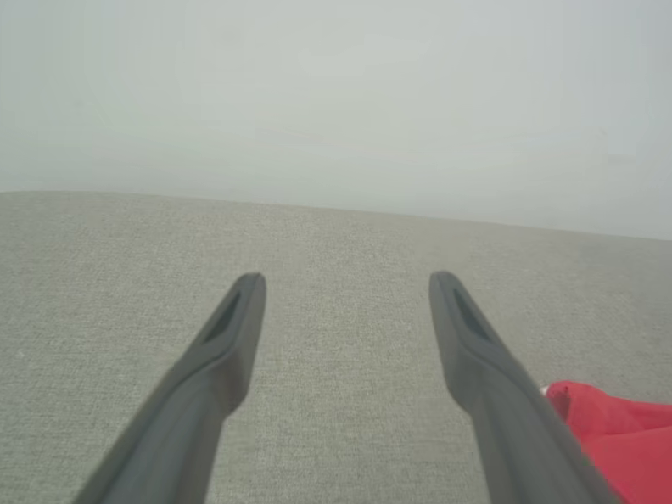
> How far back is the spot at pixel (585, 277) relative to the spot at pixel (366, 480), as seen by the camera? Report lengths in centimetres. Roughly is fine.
approximately 20cm
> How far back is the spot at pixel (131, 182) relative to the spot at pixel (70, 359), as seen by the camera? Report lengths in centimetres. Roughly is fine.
approximately 37cm
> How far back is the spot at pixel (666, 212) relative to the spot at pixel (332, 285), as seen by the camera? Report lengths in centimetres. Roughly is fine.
approximately 38cm
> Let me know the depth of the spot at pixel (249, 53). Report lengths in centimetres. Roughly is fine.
approximately 56cm
